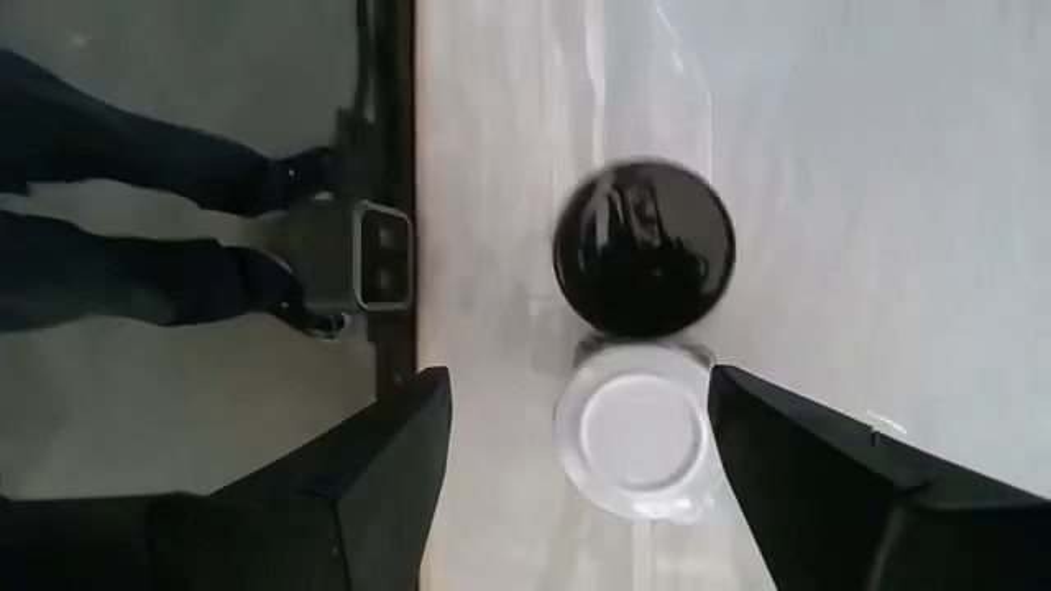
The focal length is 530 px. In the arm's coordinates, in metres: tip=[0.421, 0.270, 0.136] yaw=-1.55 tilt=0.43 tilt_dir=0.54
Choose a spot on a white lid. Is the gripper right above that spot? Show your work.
White lid: pixel (633, 432)
Spot straight below the gripper: (601, 372)
Error right in the image ≈ 0.008 m
Error up in the image ≈ -0.015 m
Image right, in the arm's axes = (cos(yaw), sin(yaw)) = (cos(-1.55), sin(-1.55)) = (0.021, -1.000)
Image up, in the arm's axes = (-sin(yaw), cos(yaw)) = (1.000, 0.021)
Move = error right × image right + error up × image up = 0.008 × (0.021, -1.000) + (-0.015) × (1.000, 0.021) = (-0.015, -0.008) m
Target = tip + move = (0.421, 0.270) + (-0.015, -0.008) = (0.406, 0.262) m
Distance to move = √((-0.015)² + (-0.008)²) = 0.017 m
Lined up (within 0.02 m)? 0.017 < 0.02, so yes
